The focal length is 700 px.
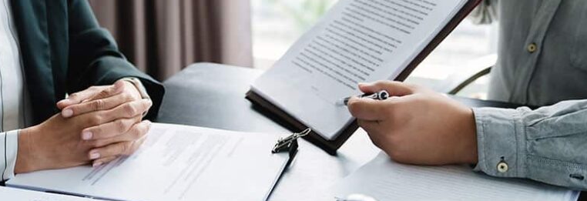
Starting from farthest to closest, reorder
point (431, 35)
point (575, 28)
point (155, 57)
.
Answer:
point (155, 57) > point (575, 28) > point (431, 35)

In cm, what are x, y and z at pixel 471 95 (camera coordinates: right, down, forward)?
(67, -2, 270)

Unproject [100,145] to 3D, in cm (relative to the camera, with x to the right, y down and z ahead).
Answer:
(-27, 6, 98)

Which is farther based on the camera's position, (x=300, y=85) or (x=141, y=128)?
(x=300, y=85)

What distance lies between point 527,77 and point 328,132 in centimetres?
53

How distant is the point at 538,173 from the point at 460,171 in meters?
0.09

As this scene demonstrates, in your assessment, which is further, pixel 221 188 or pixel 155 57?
pixel 155 57

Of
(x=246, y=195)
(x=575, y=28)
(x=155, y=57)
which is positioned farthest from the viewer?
(x=155, y=57)

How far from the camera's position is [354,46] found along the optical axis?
1195mm

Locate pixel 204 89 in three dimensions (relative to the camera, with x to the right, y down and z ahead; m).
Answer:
(-0.17, -0.02, 1.33)

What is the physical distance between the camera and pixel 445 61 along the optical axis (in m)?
2.89

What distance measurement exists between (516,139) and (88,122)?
59 centimetres

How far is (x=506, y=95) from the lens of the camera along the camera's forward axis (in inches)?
59.5

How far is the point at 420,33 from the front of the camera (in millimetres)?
1106

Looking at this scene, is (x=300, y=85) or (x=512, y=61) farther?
(x=512, y=61)

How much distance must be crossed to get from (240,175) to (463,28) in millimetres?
2014

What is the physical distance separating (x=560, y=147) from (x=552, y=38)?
50 centimetres

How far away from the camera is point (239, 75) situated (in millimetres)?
1409

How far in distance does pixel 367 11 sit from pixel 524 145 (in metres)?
0.41

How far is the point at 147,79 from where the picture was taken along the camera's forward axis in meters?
1.22

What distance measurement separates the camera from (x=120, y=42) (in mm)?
2473

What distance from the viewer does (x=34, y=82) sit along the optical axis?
1207mm

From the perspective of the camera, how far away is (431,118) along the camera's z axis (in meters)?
0.94
